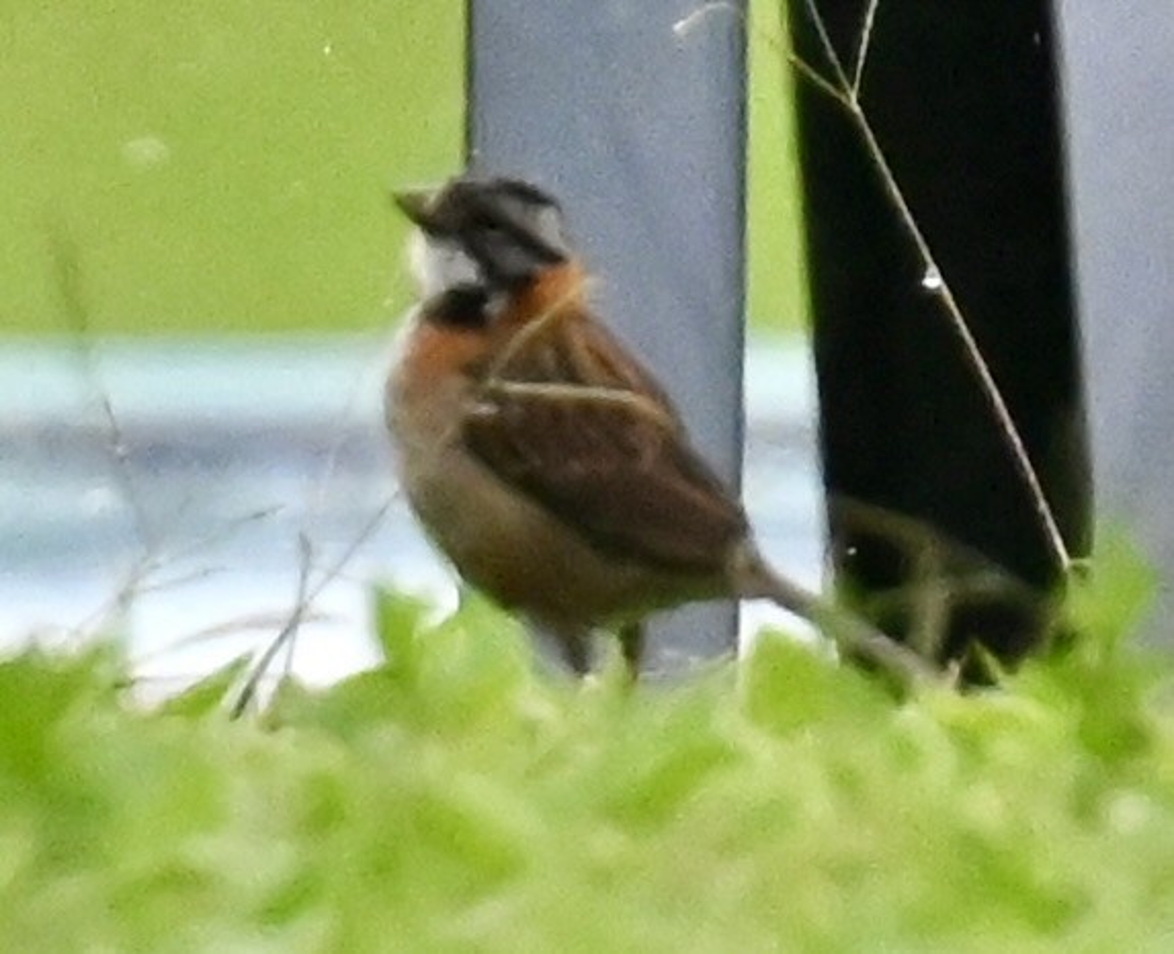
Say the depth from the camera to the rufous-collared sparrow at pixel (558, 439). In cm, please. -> The rufous-collared sparrow at pixel (558, 439) sits about 70.8 centimetres away.
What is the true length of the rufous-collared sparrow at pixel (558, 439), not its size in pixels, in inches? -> About 5.1 inches.
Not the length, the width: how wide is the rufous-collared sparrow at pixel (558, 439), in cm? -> I'd say 5.0 centimetres.
